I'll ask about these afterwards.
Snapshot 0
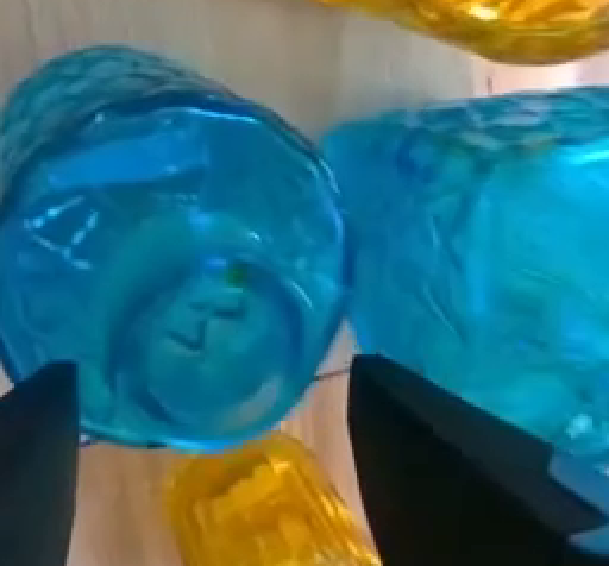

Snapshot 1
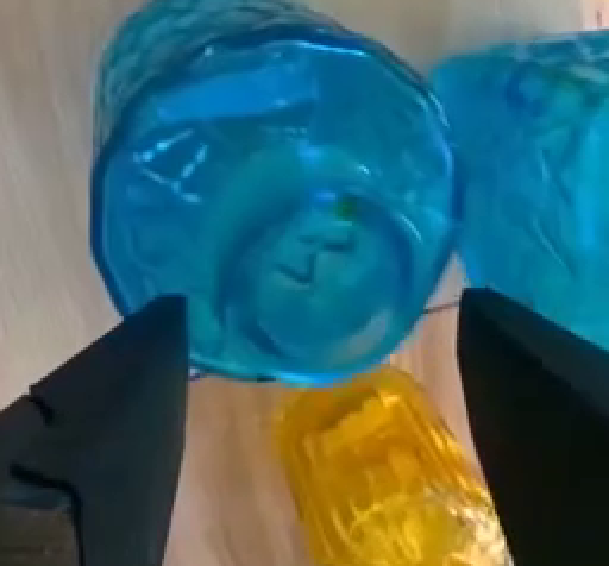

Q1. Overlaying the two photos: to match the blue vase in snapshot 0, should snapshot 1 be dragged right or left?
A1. left

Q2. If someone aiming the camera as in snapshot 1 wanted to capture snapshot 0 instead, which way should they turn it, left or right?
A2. right

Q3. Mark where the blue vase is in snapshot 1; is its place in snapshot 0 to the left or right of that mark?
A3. left

